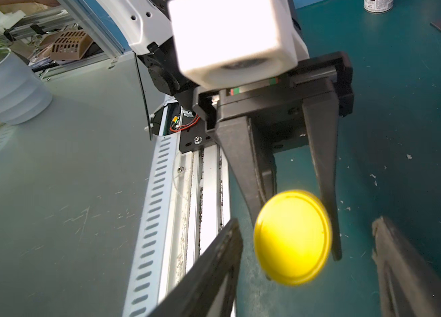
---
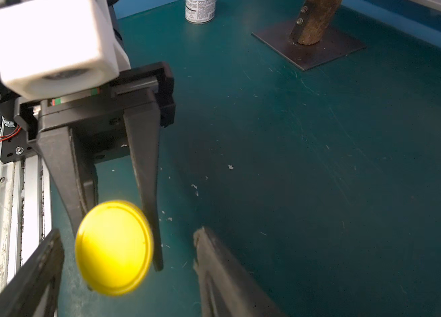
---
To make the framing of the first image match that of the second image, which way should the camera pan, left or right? right
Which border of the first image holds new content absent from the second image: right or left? left
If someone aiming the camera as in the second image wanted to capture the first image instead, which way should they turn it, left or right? left
